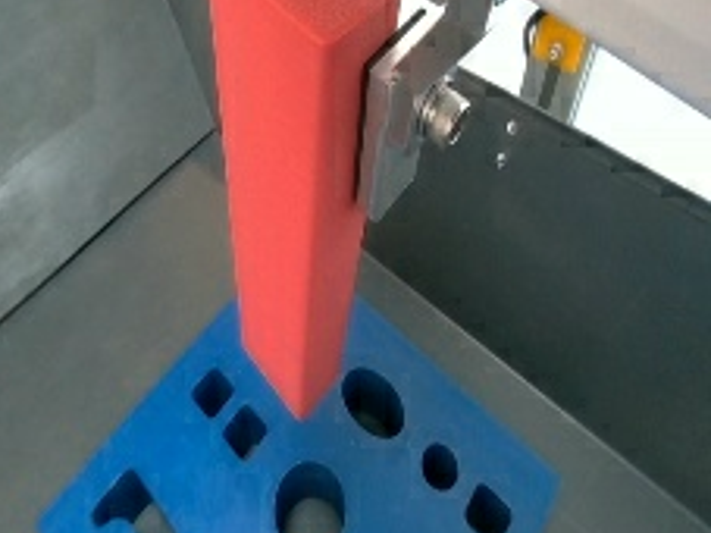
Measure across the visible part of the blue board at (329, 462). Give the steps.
Actual span ≈ 28.5 cm
Edge pixels: (89, 462), (540, 462)
Span in pixels = 540 - 89 = 451 px
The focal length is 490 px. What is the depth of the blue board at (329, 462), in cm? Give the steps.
Distance = focal length · actual span / span in pixels = 490 · 28.5 / 451 = 31.0 cm
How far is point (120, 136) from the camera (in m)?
0.501
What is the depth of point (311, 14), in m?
0.104
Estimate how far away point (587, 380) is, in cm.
34.9
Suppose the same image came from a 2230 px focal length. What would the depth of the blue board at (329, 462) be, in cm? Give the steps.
Distance = focal length · actual span / span in pixels = 2230 · 28.5 / 451 = 140.9 cm
